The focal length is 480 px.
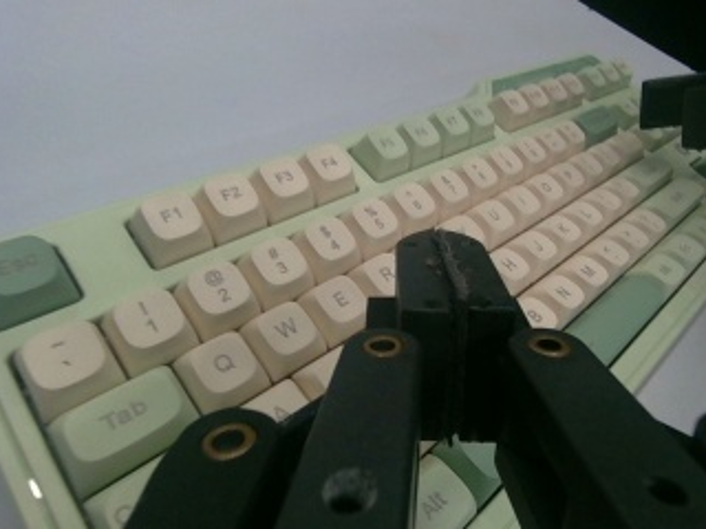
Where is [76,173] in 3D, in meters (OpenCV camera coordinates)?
(-0.107, -0.036, 0.193)

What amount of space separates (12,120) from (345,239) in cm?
15.5

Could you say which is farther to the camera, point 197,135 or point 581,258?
point 197,135

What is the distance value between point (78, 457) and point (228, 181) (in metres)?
0.08

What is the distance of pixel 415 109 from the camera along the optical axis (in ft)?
0.91

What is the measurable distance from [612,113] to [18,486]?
0.29m

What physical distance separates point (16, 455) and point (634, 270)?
8.03 inches

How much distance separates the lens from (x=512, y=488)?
0.235 ft

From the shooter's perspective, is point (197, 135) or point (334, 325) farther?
point (197, 135)

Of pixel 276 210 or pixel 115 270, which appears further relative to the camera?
pixel 276 210

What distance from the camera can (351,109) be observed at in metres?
0.26

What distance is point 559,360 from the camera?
0.221ft

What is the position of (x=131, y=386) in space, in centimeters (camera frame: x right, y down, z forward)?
(-4.9, 2.7, 11.1)

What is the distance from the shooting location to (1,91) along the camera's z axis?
214 millimetres

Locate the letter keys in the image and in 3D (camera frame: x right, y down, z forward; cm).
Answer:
(226,364), at (-3.1, 2.5, 12.0)

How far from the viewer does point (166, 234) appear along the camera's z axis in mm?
135

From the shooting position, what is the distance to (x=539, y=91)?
0.782 feet

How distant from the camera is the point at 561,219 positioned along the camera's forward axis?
0.19m
